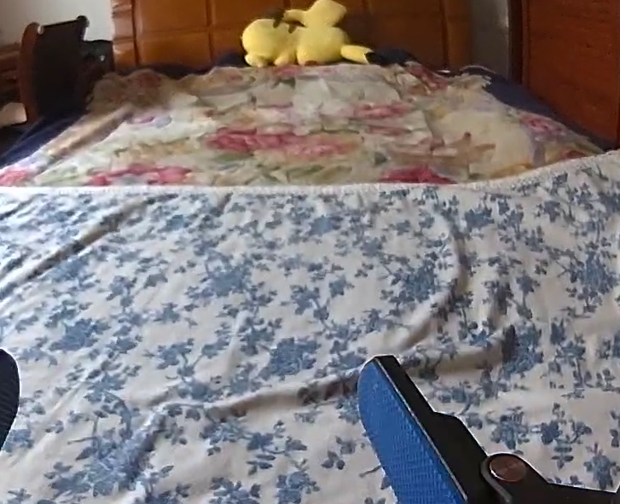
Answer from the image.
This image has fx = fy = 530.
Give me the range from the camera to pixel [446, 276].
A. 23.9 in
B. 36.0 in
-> A.
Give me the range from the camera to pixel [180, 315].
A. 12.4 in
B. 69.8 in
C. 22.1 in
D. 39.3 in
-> C.
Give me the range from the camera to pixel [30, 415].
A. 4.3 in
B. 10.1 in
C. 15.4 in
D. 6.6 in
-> C.
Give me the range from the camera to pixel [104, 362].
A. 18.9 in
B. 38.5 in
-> A.
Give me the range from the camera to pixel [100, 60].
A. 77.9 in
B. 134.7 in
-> A.
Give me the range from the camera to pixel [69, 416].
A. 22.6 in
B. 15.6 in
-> B.
